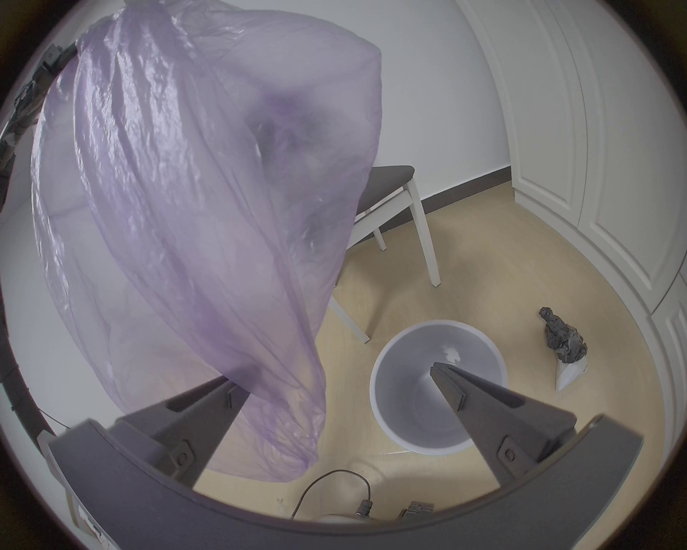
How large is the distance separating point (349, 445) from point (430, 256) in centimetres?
62.4

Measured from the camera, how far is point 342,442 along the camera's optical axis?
429 millimetres

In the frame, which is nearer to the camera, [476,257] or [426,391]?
[426,391]

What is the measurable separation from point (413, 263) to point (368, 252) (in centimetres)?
28.2

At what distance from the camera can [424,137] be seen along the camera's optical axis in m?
0.708

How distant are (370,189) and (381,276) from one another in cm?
48.2

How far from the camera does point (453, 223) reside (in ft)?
2.651

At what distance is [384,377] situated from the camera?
33.3 cm

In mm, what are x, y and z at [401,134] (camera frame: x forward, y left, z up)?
(709, -273, 655)

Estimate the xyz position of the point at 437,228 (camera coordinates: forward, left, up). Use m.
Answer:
(0.846, -0.471, 0.239)

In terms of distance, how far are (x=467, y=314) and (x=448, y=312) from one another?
0.061m

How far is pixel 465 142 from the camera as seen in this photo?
69.4 cm

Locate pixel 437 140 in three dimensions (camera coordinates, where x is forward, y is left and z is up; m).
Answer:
(0.711, -0.457, 0.653)

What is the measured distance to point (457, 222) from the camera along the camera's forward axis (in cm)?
79.6

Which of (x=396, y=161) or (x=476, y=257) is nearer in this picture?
(x=476, y=257)

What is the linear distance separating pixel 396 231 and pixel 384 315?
52.4cm

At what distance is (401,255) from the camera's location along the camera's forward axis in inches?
33.33

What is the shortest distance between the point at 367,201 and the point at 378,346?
46.4cm

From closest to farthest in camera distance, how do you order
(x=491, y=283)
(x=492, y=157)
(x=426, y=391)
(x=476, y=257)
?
(x=426, y=391) < (x=491, y=283) < (x=476, y=257) < (x=492, y=157)

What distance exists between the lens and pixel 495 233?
63.9 cm

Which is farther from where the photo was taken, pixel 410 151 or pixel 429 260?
pixel 410 151

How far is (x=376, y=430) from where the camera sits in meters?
0.418

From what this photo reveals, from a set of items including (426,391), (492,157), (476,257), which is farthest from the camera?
(492,157)
